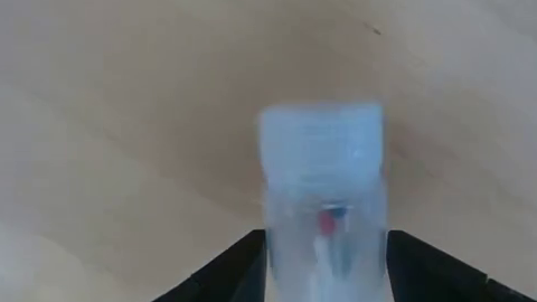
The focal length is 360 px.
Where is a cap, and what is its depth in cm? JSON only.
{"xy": [320, 132], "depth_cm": 10.7}
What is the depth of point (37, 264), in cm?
13.8
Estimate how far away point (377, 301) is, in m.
0.128
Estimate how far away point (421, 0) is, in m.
0.097
